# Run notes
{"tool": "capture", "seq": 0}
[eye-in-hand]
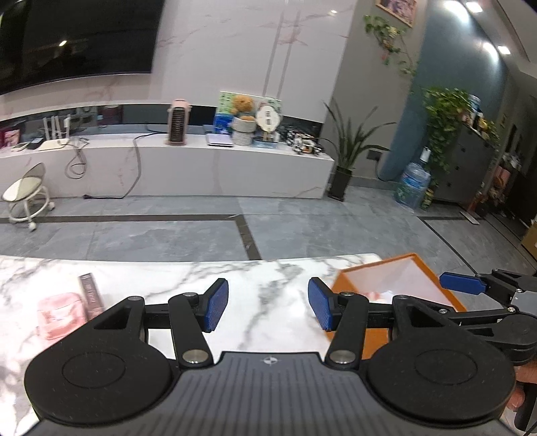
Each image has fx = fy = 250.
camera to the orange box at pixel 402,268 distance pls 46.1 centimetres
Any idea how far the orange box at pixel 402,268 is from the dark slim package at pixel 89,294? 56.4 centimetres
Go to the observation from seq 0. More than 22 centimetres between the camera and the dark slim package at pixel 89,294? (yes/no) Yes
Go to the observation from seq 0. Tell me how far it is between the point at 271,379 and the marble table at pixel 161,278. 41.8 centimetres
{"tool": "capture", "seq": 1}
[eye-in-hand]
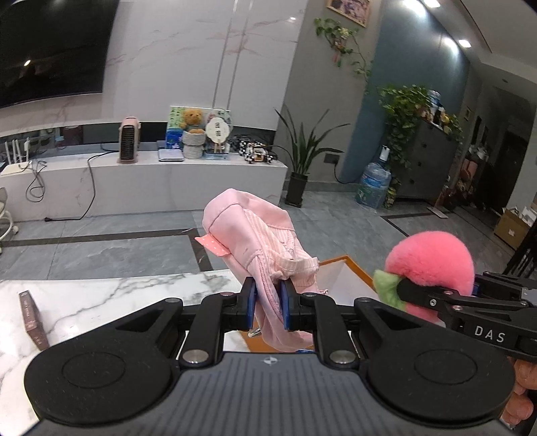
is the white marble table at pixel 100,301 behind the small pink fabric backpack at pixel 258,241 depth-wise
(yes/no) Yes
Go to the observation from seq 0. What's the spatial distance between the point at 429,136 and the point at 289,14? 178.5 centimetres
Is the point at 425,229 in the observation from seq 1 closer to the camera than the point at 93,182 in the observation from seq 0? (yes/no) No
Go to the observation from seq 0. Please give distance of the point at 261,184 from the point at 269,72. 73.7 centimetres
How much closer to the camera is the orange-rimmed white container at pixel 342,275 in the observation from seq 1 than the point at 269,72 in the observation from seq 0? 90.7 centimetres
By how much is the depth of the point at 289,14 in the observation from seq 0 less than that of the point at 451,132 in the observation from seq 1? 115.1 centimetres
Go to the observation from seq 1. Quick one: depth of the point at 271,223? 19.2 centimetres
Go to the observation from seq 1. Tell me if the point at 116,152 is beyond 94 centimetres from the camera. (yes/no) Yes
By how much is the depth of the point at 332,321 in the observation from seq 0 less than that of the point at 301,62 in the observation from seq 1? 143.8 centimetres
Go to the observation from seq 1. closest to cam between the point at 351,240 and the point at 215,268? The point at 215,268
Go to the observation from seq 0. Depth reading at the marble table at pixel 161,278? 41.8 centimetres
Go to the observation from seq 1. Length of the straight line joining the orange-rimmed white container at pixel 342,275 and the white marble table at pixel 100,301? 46.6 centimetres
